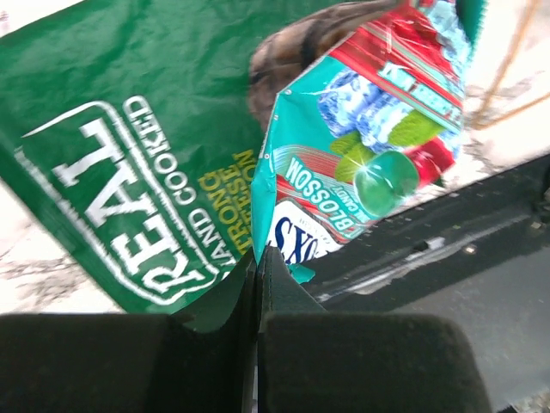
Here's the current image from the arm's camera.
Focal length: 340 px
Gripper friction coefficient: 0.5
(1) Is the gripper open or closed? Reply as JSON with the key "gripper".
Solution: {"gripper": "closed"}
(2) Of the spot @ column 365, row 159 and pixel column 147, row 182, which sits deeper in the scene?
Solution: Pixel column 147, row 182.
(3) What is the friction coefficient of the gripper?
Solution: The gripper's friction coefficient is 0.5.
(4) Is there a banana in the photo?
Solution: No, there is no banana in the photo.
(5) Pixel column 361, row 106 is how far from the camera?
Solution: 5.4 inches.
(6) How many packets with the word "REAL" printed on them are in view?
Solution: There is one packet with the word "REAL" on it.
